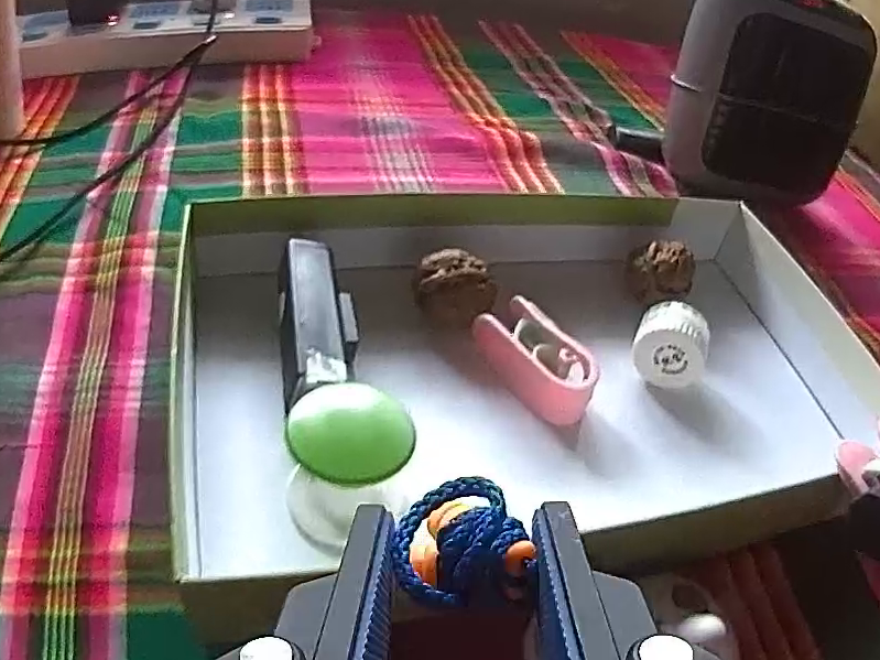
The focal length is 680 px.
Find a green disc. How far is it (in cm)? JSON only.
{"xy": [341, 430], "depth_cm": 16.8}
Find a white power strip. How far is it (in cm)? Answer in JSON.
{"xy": [269, 26], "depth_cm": 39.5}
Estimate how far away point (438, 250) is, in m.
0.267
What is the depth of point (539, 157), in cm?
36.0
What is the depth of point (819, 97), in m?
0.322
